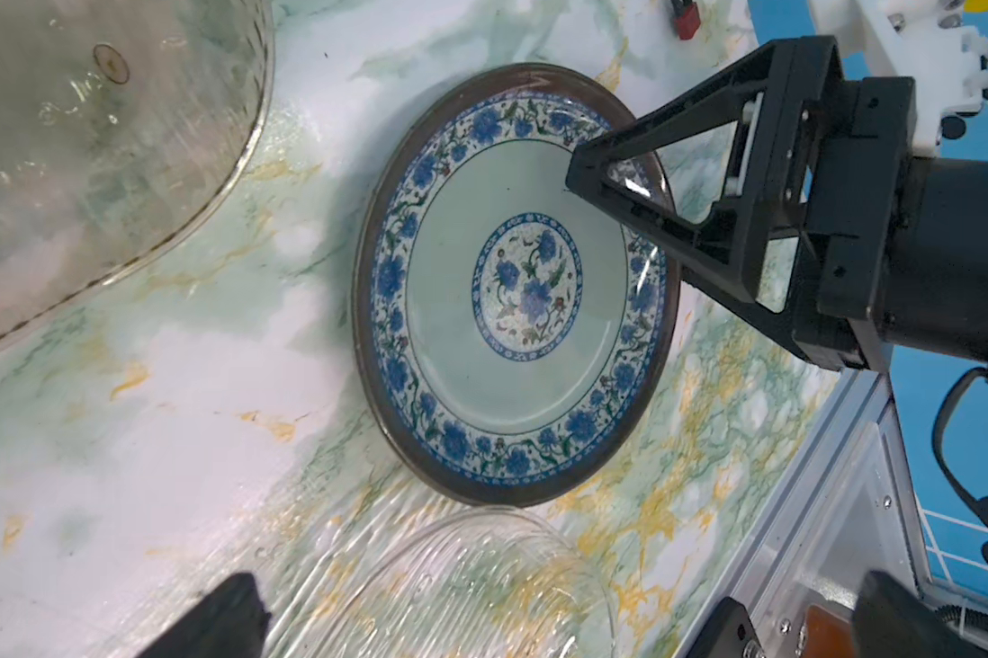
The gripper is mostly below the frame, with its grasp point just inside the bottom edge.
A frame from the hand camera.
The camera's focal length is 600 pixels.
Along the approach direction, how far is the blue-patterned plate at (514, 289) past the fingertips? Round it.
14 centimetres
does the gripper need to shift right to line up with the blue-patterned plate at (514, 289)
No
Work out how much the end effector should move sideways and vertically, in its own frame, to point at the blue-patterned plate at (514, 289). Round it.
1 centimetre to the left; 3 centimetres down
